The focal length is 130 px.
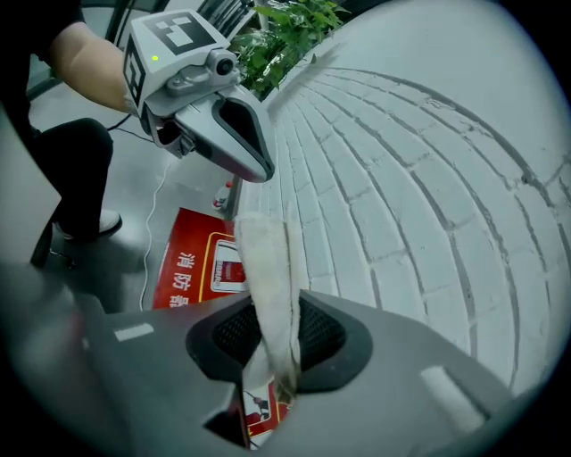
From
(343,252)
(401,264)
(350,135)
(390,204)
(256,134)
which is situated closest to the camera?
(256,134)

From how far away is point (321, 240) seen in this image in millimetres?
277

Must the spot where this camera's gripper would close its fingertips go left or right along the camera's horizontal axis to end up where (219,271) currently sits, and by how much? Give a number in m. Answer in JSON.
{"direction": "left", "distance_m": 0.066}

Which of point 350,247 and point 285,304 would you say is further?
point 350,247

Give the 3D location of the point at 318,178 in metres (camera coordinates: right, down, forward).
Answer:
(0.089, -0.122, 0.344)

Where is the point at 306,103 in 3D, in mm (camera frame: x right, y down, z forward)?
(117, -654, 576)

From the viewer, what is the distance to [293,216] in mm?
376

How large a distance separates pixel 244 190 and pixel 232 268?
687 mm

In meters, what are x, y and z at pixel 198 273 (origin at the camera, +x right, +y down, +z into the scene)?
(-0.091, 0.052, 0.123)

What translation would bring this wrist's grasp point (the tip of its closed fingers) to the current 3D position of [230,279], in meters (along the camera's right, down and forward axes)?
(-0.054, 0.010, 0.034)

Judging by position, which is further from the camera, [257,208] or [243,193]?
[243,193]

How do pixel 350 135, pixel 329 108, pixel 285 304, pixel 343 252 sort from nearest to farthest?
pixel 285 304 < pixel 343 252 < pixel 350 135 < pixel 329 108

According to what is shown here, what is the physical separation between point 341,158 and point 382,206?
0.557 ft

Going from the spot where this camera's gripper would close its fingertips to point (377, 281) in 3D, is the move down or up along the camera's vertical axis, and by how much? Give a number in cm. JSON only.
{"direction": "down", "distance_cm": 3.3}

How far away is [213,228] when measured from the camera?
0.16 metres

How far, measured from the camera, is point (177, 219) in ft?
0.45

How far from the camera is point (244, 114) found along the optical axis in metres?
0.12

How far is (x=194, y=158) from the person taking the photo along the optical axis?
33.04 inches

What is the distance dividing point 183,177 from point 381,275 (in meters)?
1.05

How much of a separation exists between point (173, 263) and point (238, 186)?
733 millimetres

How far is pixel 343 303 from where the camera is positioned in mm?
76

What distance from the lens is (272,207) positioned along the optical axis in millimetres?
477

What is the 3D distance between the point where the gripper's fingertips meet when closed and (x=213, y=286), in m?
0.07

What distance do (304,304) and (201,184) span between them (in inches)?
38.10

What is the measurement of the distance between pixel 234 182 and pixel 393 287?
34.31 inches

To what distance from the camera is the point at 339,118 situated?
0.34 metres

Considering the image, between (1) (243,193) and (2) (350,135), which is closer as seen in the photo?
(2) (350,135)
